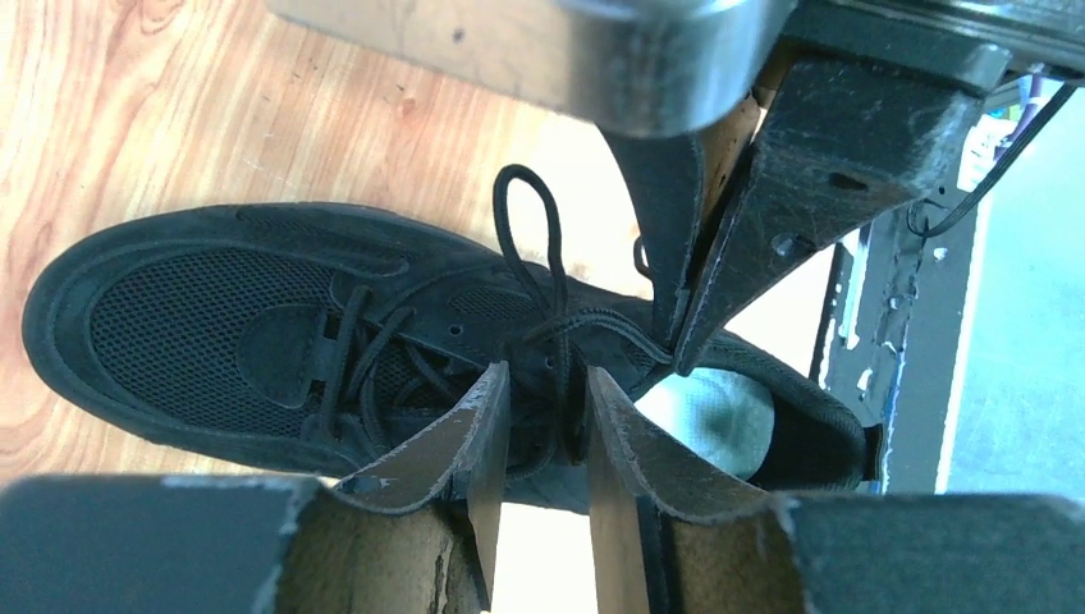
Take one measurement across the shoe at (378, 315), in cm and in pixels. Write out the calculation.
Physical size ~ 17.5 cm
Edges: (45, 271), (668, 354)
Size in the image = sqrt((668 - 45)**2 + (354 - 271)**2) = 629 px
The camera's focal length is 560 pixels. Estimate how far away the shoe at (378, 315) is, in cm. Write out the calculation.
Depth = focal length * physical size / size in the image = 560 * 17.5 / 629 = 15.6 cm
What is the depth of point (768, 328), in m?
0.320
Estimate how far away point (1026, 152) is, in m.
0.416
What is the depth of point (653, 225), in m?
0.125
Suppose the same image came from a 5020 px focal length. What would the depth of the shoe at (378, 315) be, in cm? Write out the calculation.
Depth = focal length * physical size / size in the image = 5020 * 17.5 / 629 = 139.7 cm
